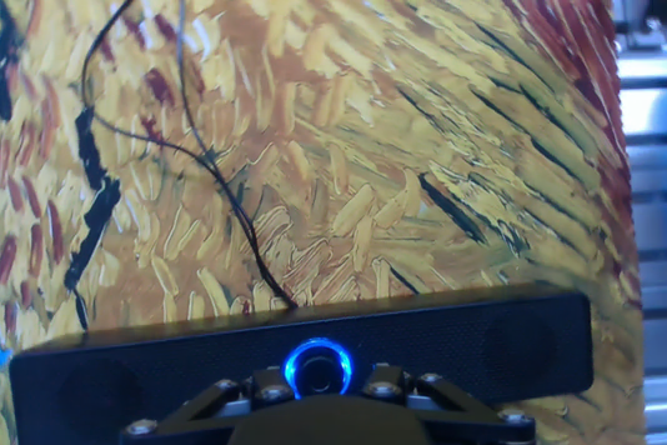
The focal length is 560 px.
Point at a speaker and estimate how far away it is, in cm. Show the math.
Pixel: (98, 380)
Endpoints: (14, 400), (590, 334)
Apparent size = √((590 - 14)² + (400 - 334)²) = 580 px
Actual size ≈ 31.4 cm
Distance from the camera = focal length × actual size / apparent size = 560 × 31.4 / 580 = 30.3 cm
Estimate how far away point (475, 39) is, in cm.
38.6
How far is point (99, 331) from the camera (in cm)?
34.7
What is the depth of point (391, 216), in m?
0.373
